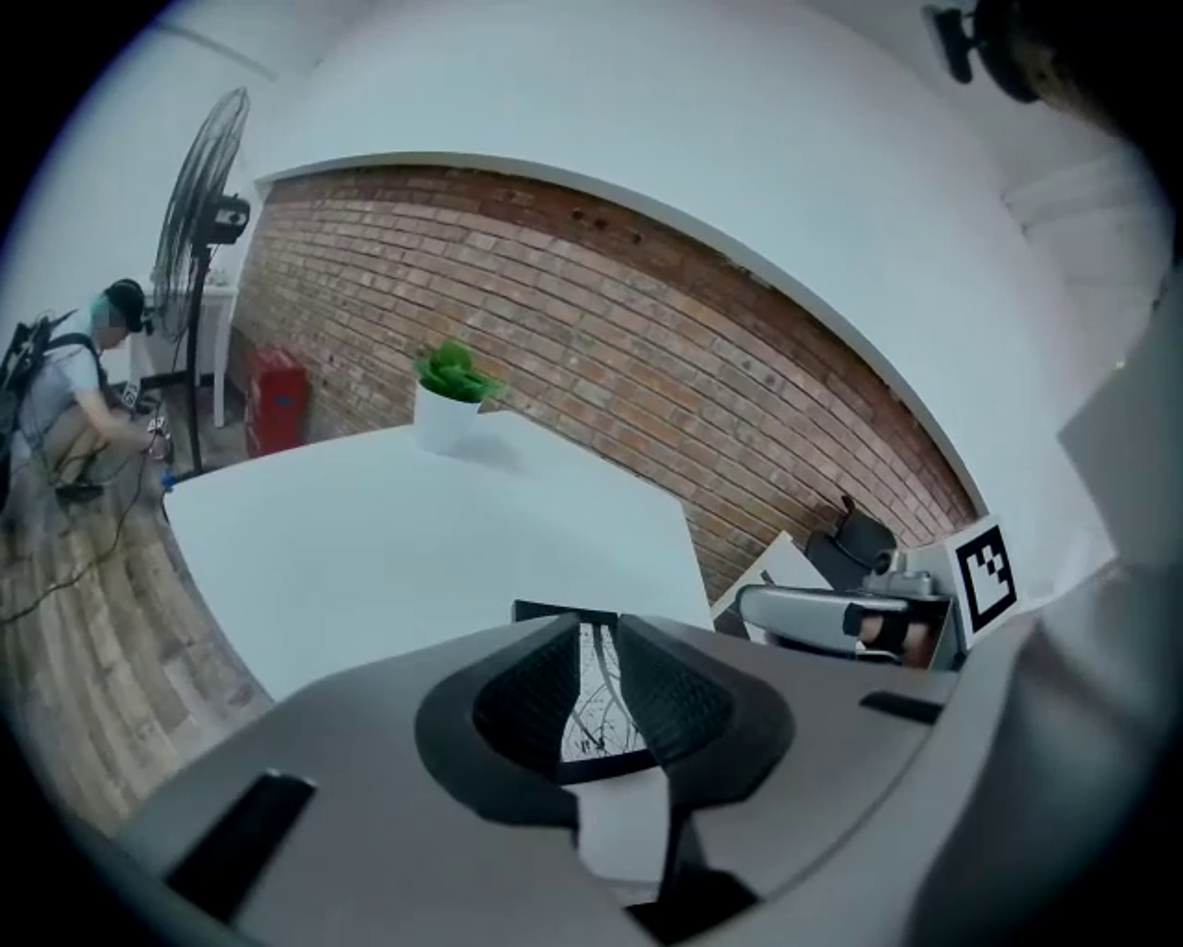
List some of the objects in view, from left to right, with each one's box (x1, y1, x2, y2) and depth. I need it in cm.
potted green plant: [414, 340, 503, 453]; 38.3 cm
white side table: [712, 533, 832, 642]; 63.1 cm

